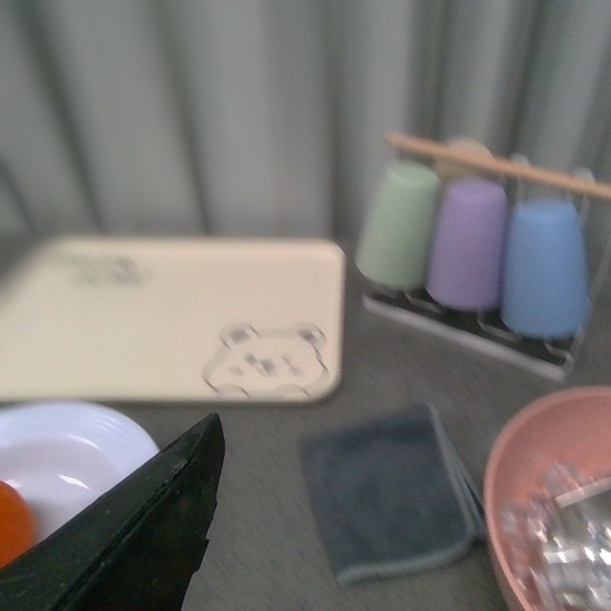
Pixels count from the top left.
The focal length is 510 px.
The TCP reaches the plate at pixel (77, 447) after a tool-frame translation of 25 cm left, 22 cm down and 21 cm forward.
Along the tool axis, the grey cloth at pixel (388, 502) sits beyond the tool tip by 18 cm.
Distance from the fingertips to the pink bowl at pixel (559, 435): 30 cm.
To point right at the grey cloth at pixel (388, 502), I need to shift 0 cm left and 25 cm down.
